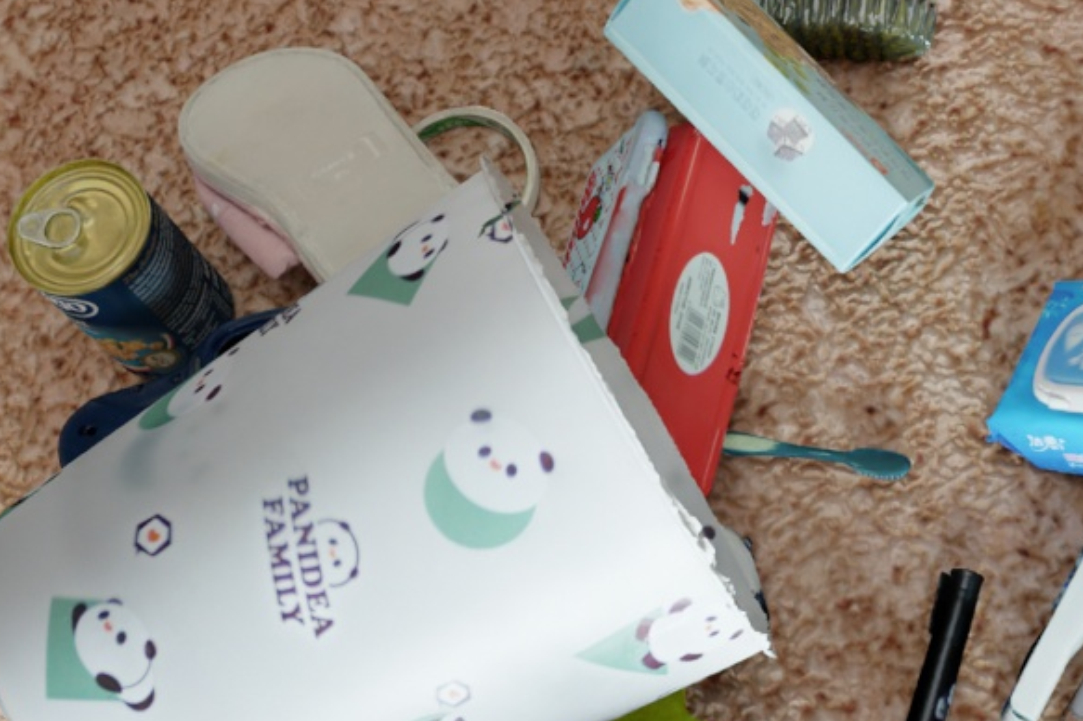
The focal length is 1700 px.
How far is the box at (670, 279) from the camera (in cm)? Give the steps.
Opposite edges: (646, 112), (709, 492)
True span ≈ 19.8 cm
Span in pixels = √((709 - 646)² + (492 - 112)²) = 385 px
Depth = focal length × true span / span in pixels = 1700 × 19.8 / 385 = 87.4 cm
